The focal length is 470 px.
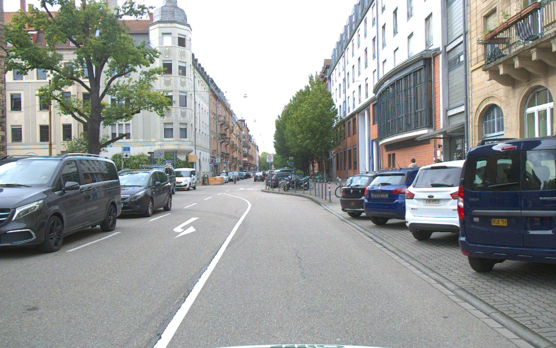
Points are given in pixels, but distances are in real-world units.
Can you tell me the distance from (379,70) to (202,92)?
39860mm

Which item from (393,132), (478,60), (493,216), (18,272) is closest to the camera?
(493,216)

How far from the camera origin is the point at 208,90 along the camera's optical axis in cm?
7984

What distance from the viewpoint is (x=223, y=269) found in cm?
729

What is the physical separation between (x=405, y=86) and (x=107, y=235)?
22.4 m

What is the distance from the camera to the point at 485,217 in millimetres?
5883

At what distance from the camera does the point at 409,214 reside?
9449mm

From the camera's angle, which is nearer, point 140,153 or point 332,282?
point 332,282

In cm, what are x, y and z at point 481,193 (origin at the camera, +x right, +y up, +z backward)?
(255, -27, -600)

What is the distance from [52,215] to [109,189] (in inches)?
117

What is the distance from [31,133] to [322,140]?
35106mm

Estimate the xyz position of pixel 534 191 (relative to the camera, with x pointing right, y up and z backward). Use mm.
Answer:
(3056, -237, -5667)

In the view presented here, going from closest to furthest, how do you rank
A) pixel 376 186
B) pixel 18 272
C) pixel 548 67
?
pixel 18 272 → pixel 376 186 → pixel 548 67

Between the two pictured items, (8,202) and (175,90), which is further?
(175,90)

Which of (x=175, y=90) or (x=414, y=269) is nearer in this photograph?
(x=414, y=269)

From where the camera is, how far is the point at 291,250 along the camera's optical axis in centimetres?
902

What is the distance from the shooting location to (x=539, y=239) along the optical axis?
5586 millimetres

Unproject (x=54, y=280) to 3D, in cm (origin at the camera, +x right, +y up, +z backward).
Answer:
(-317, -145, -651)

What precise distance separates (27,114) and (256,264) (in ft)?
191

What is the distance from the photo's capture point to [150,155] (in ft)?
155

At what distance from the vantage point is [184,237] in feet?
35.4

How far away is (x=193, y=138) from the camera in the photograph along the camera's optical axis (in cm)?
6446

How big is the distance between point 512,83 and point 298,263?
501 inches
